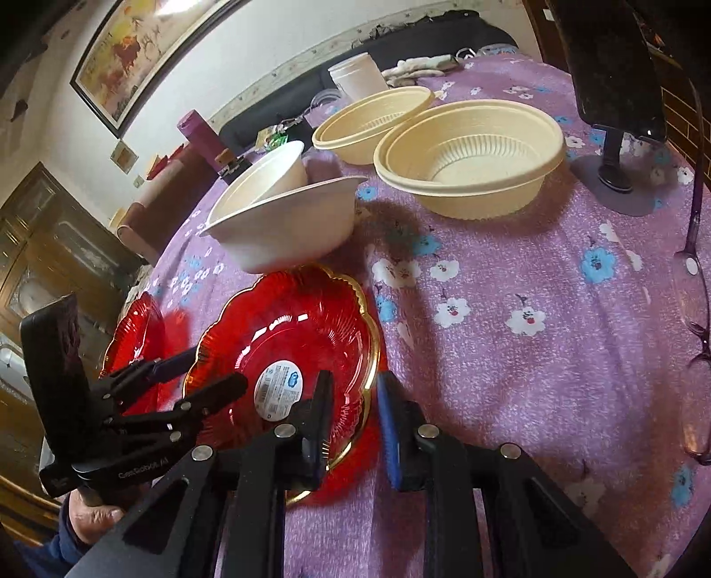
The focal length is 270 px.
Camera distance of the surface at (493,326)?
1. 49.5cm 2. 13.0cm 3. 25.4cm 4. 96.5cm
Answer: 2.
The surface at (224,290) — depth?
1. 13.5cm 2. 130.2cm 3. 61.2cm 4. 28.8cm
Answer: 4.
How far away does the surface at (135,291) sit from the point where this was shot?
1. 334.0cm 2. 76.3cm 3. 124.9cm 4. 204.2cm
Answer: 4.
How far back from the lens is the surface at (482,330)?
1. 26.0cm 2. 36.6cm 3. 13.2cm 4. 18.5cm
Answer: 3.
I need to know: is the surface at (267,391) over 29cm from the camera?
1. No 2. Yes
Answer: 1.
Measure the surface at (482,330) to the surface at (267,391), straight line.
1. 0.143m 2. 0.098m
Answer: 1.
